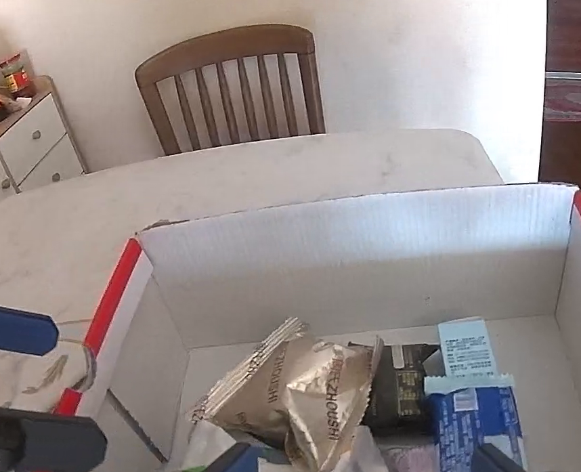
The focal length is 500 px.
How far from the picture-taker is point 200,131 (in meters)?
1.333

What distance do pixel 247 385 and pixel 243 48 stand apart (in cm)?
103.6

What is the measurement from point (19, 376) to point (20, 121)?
0.975m

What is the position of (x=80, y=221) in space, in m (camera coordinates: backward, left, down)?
(-0.605, 0.266, -0.028)

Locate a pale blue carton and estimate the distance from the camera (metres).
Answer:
(464, 347), 0.282 metres

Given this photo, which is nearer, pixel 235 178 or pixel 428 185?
pixel 428 185

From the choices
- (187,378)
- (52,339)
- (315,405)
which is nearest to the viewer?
(52,339)

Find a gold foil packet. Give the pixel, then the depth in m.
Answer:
(311, 402), 0.248 m

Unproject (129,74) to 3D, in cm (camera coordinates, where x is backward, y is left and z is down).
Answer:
(-127.5, 43.9, -44.8)

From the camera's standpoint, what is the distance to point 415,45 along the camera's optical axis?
3.807 feet

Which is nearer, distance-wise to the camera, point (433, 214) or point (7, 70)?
point (433, 214)

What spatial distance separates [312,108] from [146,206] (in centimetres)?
71.5

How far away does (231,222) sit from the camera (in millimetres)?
308

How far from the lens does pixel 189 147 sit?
135.5 centimetres

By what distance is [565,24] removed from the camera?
241.8 cm

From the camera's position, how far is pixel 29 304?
0.491 m

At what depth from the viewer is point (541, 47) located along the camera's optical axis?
1.100m

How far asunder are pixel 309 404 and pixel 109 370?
0.110 meters

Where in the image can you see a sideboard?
(25, 144)

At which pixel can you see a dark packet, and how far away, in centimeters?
(397, 395), 26.9 centimeters

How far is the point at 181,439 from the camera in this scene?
0.310m

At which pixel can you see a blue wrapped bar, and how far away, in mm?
(475, 426), 216 mm
